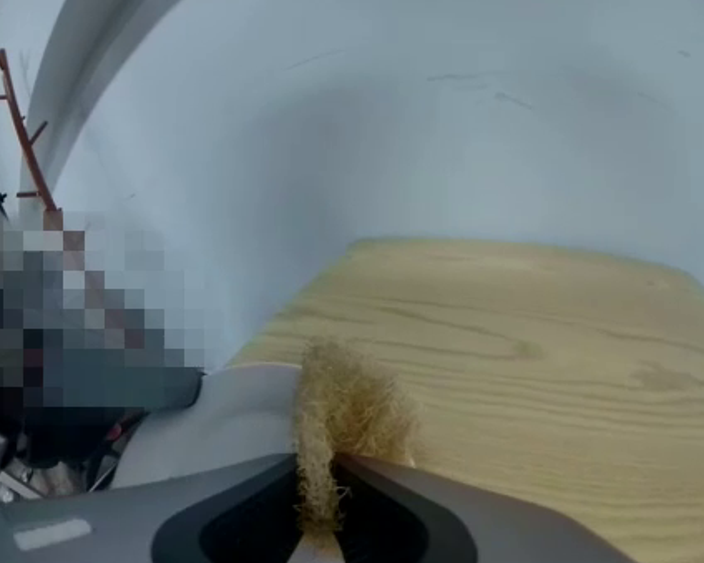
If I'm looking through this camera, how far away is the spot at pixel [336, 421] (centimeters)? 9.9 cm
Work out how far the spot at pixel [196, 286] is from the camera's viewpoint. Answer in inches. 27.8 in
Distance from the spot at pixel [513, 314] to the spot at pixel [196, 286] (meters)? 0.805 m
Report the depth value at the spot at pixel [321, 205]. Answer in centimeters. 44.5 cm
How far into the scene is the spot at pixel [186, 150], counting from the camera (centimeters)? 48.0 cm
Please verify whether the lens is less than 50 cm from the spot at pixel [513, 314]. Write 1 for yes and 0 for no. 1
